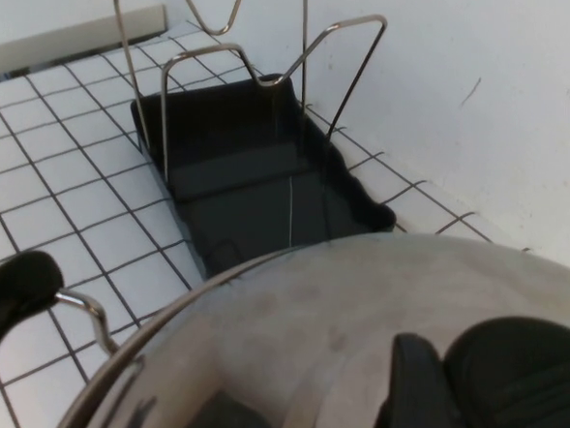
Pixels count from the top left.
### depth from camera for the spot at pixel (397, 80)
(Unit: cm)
The spot at pixel (397, 80) sits about 45.2 cm away.

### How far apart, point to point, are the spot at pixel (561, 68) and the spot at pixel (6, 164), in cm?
Looks like 40.0 cm.

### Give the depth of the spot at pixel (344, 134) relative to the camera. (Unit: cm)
Looks like 52.0 cm.

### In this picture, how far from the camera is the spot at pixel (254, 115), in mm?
Around 522 mm.

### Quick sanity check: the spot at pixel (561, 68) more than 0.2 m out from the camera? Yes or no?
Yes

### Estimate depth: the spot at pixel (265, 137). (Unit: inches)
20.3 in.

